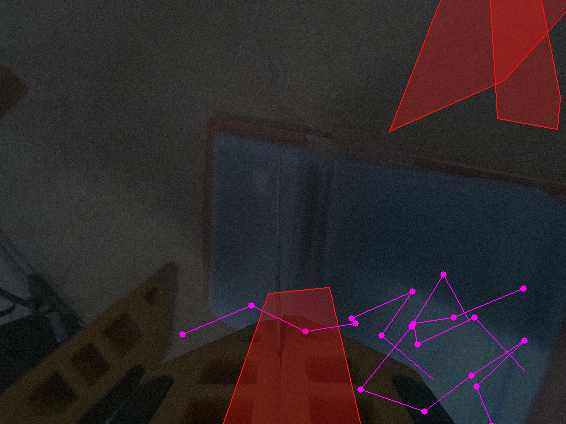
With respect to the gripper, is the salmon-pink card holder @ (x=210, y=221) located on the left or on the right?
Left
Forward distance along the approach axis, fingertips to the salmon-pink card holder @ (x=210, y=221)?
8.8 centimetres
